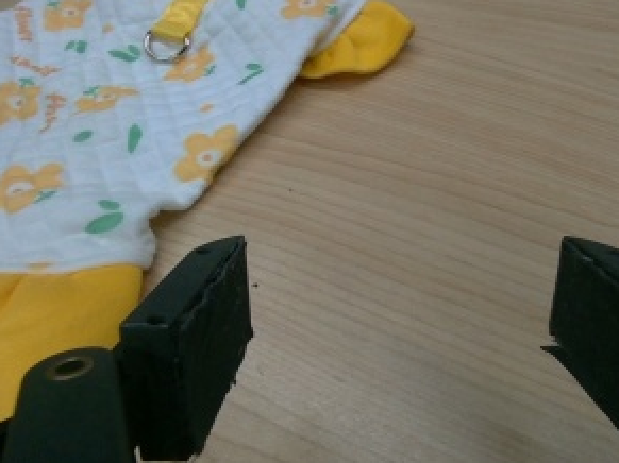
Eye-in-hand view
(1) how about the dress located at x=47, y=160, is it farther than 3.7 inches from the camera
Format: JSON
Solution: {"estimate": true}
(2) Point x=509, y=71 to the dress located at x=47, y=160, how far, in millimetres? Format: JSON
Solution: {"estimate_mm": 211}
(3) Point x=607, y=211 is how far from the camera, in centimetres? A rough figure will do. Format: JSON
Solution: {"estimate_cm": 16}
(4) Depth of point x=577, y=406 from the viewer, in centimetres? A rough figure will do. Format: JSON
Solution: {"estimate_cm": 12}
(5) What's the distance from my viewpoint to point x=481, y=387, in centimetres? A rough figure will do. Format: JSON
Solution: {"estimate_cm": 13}
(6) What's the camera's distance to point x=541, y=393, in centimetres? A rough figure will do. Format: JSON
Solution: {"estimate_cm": 12}
